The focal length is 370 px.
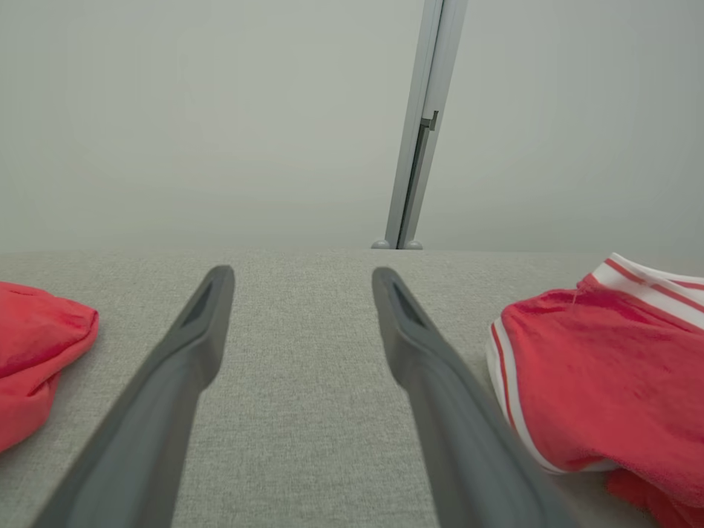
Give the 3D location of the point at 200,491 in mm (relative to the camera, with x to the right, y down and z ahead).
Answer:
(-77, 117, 179)

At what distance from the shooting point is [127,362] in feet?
0.792

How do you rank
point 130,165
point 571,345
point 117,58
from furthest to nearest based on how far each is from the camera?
point 130,165 > point 117,58 > point 571,345

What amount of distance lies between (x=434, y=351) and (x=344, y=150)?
2.094ft

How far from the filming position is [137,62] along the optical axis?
1.785ft

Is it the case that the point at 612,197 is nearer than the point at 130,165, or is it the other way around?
the point at 130,165

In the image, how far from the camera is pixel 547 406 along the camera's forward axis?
20.2cm

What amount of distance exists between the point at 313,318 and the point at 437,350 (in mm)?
239

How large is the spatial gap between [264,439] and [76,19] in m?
0.682

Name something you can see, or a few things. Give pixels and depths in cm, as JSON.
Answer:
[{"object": "garment", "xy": [641, 390], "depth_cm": 18.9}]

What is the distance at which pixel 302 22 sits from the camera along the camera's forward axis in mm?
561

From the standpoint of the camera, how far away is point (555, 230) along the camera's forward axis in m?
0.829

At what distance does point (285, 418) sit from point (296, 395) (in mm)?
18

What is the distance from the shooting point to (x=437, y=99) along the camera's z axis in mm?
657

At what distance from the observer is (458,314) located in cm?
33.8

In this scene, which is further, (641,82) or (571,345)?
(641,82)

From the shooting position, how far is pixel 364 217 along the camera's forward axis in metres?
0.749

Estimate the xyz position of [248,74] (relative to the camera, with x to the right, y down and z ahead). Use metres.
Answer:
(-0.173, -0.318, 0.582)
